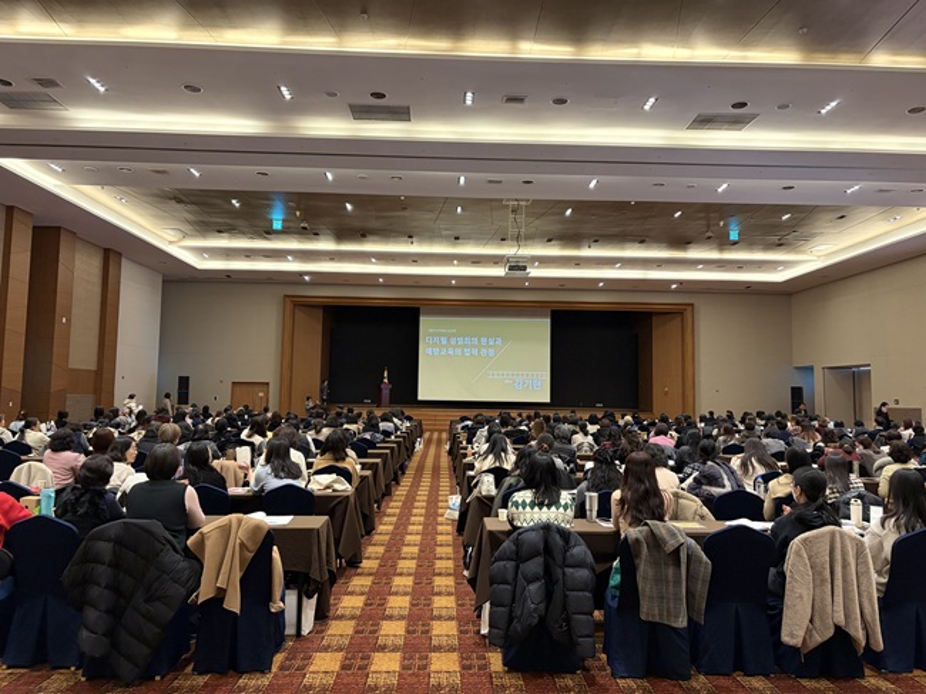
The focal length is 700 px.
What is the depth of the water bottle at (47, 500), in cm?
490.7
